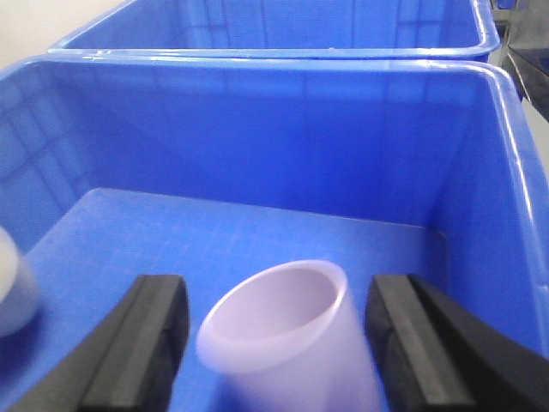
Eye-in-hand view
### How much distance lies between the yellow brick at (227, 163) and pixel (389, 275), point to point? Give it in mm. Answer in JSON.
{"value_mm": null}

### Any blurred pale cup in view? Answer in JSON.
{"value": true}

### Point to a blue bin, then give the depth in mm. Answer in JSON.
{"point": [480, 197], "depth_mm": 266}

